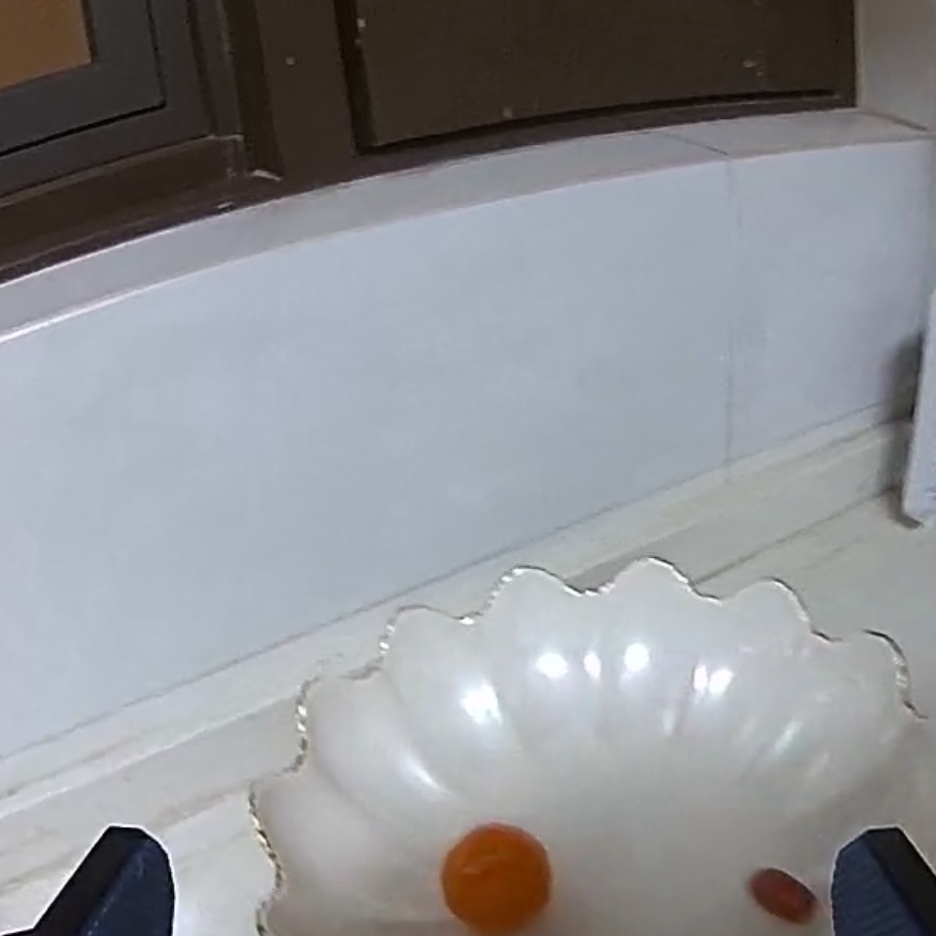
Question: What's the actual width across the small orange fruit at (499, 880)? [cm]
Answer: That'd be about 4.4 cm.

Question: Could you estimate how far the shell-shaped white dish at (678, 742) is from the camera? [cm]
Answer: That's 43.9 cm.

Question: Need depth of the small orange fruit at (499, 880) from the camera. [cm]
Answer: Around 35.3 cm.

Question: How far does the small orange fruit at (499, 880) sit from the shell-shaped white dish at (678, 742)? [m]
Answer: Just about 0.127 m.

